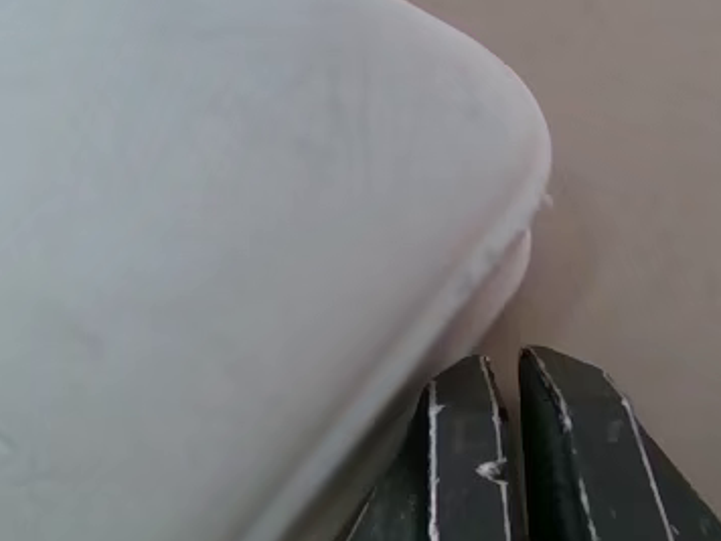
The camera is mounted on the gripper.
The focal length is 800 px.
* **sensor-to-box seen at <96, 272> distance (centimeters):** 8.7
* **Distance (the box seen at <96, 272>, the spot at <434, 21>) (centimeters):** 5.3
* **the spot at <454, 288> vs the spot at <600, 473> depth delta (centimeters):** 2.0
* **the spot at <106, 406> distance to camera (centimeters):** 7.9
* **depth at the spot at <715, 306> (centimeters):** 10.5
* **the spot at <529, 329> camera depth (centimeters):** 10.7
